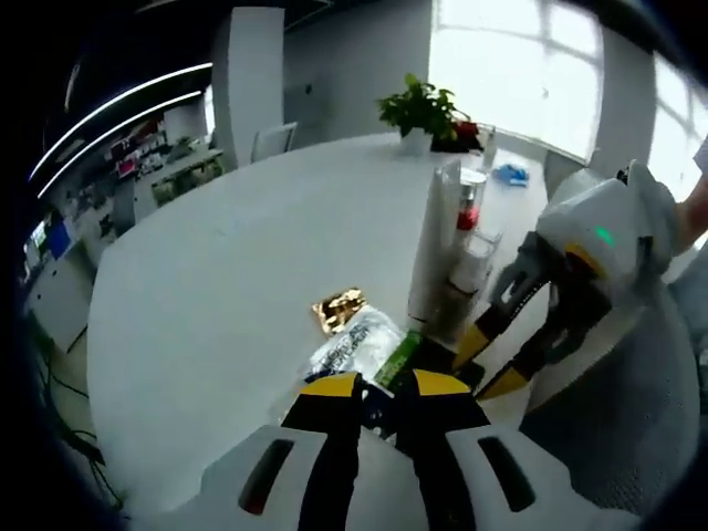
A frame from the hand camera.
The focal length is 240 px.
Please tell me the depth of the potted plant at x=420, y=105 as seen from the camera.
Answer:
79.9 centimetres
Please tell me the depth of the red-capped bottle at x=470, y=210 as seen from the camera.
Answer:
20.1 centimetres
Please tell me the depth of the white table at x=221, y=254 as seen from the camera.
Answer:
36.2 centimetres
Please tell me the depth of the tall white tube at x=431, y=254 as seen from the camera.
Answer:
17.5 centimetres
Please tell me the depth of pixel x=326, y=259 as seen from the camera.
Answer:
35.4 centimetres
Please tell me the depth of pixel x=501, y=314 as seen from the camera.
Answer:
15.5 centimetres
